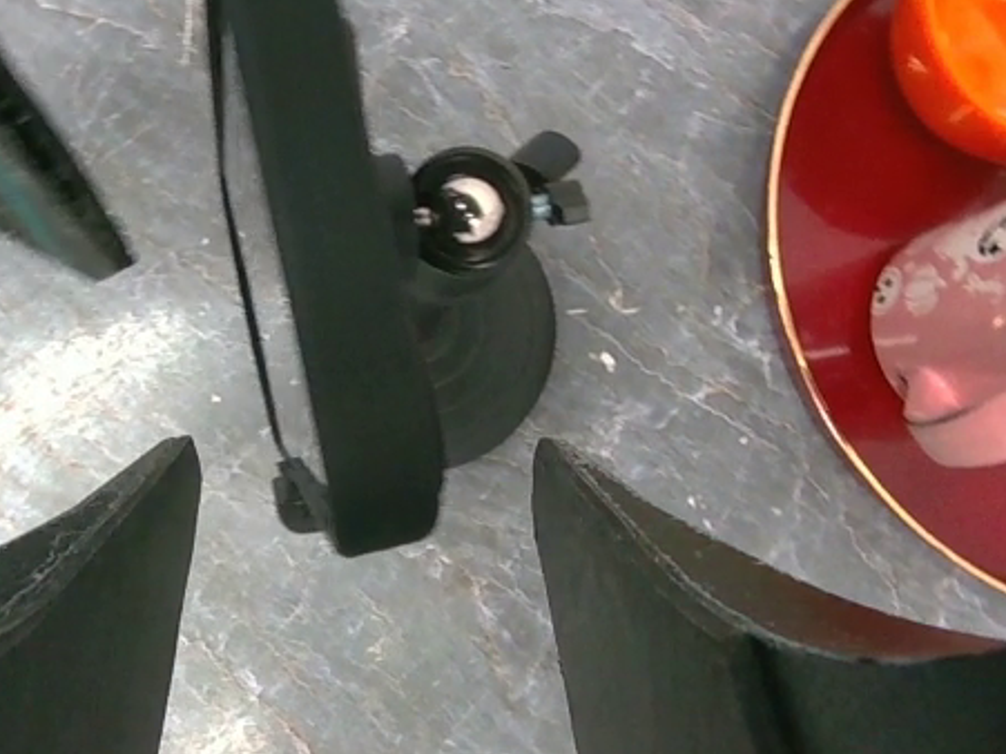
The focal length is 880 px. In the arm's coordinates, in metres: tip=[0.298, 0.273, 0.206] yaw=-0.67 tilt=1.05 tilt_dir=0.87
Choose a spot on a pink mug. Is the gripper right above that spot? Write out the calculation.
Pink mug: at (984, 311)
Where the gripper would land: (366, 462)
Offset right in the image ≈ 0.208 m
Offset up in the image ≈ 0.054 m
Image right, in the arm's axes = (cos(yaw), sin(yaw)) = (cos(-0.67), sin(-0.67)) = (0.784, -0.621)
Image up, in the arm's axes = (-sin(yaw), cos(yaw)) = (0.621, 0.784)
Move = offset right × image right + offset up × image up = 0.208 × (0.784, -0.621) + 0.054 × (0.621, 0.784) = (0.197, -0.087) m
Target = tip + move = (0.298, 0.273) + (0.197, -0.087) = (0.495, 0.186) m
Length of the move = √(0.197² + (-0.087)²) = 0.215 m
Lined up (within 0.02 m)? 0.215 ≥ 0.02, so no
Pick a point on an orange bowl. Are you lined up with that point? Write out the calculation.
Orange bowl: at (993, 25)
Where the gripper would land: (366, 462)
Offset right in the image ≈ 0.256 m
Offset up in the image ≈ 0.178 m
Image right, in the arm's axes = (cos(yaw), sin(yaw)) = (cos(-0.67), sin(-0.67)) = (0.784, -0.621)
Image up, in the arm's axes = (-sin(yaw), cos(yaw)) = (0.621, 0.784)
Move = offset right × image right + offset up × image up = 0.256 × (0.784, -0.621) + 0.178 × (0.621, 0.784) = (0.311, -0.019) m
Target = tip + move = (0.298, 0.273) + (0.311, -0.019) = (0.609, 0.254) m
Length of the move = √(0.311² + (-0.019)²) = 0.312 m
Lined up (within 0.02 m)? 0.312 ≥ 0.02, so no
